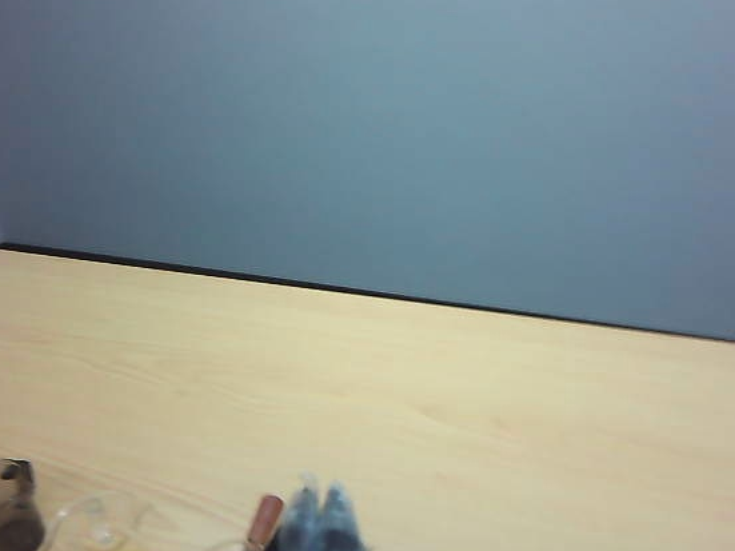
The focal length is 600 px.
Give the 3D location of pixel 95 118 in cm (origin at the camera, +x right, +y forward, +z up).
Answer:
(-83.2, 187.3, 48.2)

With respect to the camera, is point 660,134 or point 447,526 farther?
point 660,134

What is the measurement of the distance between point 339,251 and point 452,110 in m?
0.586

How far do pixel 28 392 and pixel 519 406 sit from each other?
1.664ft

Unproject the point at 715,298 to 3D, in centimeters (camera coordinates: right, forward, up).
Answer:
(99.1, 171.7, -6.4)

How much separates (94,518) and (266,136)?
1.366 meters

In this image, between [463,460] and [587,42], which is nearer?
[463,460]

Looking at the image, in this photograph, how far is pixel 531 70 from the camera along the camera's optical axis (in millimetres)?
1449

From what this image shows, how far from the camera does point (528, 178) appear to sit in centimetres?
161.2

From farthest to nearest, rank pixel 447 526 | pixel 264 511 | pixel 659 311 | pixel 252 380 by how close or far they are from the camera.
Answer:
1. pixel 659 311
2. pixel 252 380
3. pixel 447 526
4. pixel 264 511

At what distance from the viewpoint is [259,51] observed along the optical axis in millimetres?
1584

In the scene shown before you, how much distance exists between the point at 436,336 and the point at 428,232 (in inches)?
43.41

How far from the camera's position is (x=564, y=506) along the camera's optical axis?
0.493 metres

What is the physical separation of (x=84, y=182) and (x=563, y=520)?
1.994 m

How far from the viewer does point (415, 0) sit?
1395 millimetres

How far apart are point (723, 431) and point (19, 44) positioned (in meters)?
2.002

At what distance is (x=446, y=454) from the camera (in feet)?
1.795

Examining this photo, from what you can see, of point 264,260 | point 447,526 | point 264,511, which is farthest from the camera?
point 264,260

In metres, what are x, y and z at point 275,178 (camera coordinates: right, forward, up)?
(-0.274, 1.805, 0.290)

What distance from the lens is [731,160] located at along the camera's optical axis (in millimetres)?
1490

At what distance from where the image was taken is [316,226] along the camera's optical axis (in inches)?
73.50

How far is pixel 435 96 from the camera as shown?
5.054 feet
